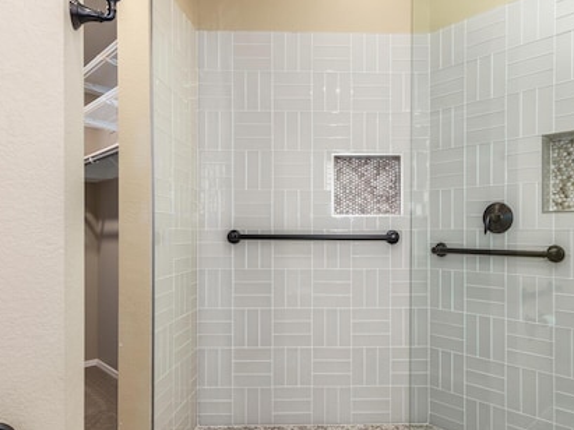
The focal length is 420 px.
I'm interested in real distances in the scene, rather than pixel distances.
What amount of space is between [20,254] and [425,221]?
155cm

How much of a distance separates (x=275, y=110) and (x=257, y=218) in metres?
0.54

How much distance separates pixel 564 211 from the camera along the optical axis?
146cm

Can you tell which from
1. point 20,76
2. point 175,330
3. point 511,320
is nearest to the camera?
point 20,76

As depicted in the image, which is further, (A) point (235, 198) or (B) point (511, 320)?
(A) point (235, 198)

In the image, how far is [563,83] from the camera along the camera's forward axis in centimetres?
147

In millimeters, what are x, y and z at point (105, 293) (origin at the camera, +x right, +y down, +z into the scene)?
(-1263, 567, 3202)

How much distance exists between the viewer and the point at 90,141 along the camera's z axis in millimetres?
3305

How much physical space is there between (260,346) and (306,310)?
0.97ft

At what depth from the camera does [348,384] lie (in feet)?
6.80

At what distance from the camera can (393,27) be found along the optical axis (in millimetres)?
2087

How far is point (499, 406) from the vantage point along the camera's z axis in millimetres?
1608

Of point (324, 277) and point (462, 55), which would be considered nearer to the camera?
point (462, 55)

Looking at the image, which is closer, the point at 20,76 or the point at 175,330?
the point at 20,76

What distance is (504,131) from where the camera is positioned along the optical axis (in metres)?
1.62

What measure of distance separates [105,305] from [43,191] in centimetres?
277

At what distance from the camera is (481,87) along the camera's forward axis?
1.69 meters

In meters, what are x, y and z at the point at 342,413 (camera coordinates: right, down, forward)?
(0.28, 1.00, 2.06)

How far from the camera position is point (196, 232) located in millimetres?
2153

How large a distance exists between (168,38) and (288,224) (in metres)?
0.96

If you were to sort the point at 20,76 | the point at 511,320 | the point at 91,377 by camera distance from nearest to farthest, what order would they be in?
the point at 20,76, the point at 511,320, the point at 91,377

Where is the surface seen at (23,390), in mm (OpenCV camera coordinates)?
(-378, 257, 669)

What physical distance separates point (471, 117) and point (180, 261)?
4.63 ft
